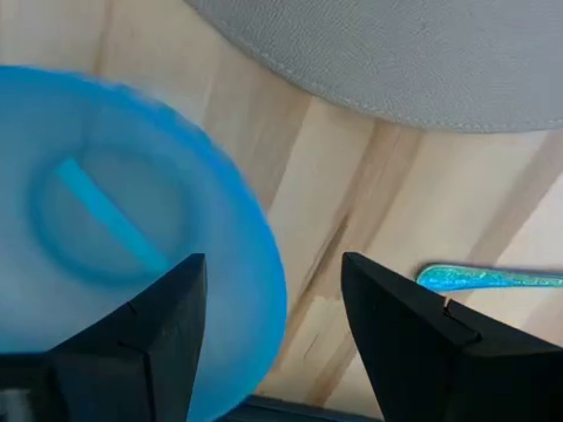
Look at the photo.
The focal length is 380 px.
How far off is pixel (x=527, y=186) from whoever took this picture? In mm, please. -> 199
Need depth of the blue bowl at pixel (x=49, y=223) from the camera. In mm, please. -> 181
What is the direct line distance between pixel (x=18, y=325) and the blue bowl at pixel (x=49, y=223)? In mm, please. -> 60
